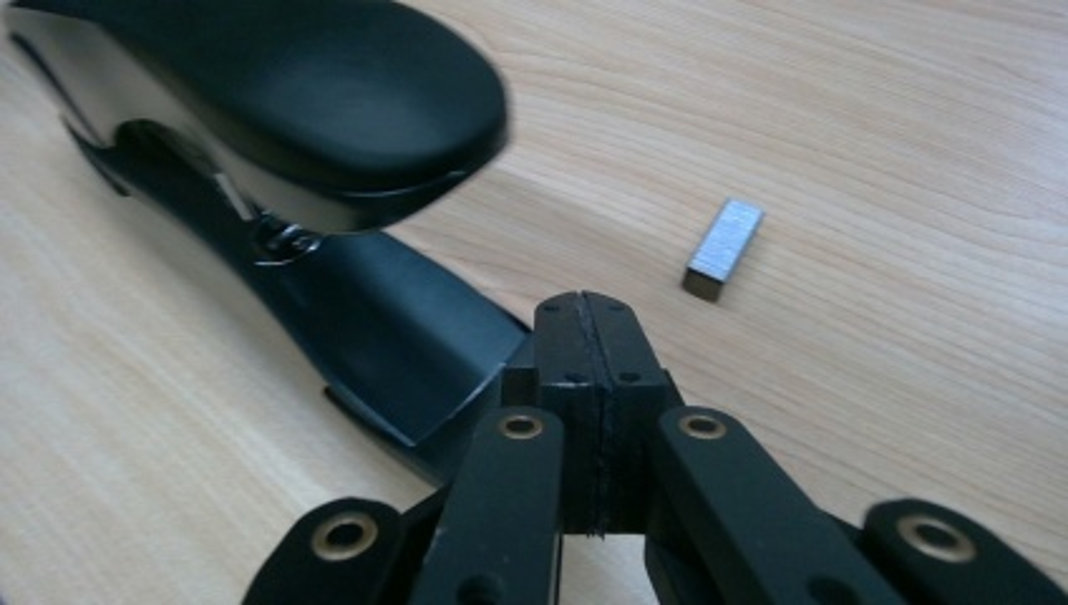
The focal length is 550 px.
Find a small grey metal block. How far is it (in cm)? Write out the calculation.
Location: (736, 223)
Opposite edges: (704, 238), (738, 258)
Size in pixels = sqrt((738 - 704)**2 + (258 - 238)**2) = 39 px
Actual size ~ 1.2 cm
Distance from the camera = focal length * actual size / size in pixels = 550 * 1.2 / 39 = 16.9 cm
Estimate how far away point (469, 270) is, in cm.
18.2
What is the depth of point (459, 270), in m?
0.182
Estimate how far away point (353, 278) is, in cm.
16.5
